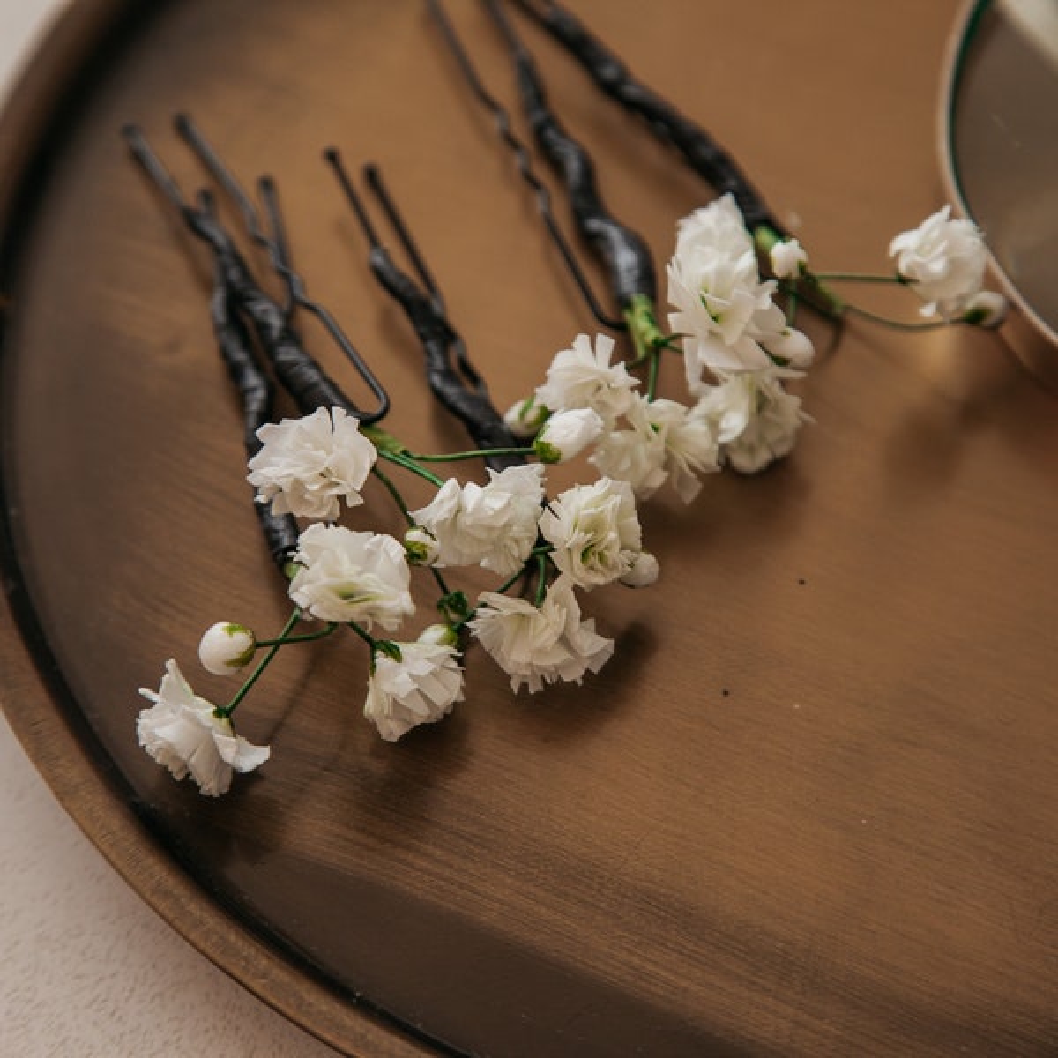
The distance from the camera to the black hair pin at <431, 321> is 230 mm.
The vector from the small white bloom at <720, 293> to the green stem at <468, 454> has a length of 31 mm.
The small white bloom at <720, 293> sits 207 mm from the camera.
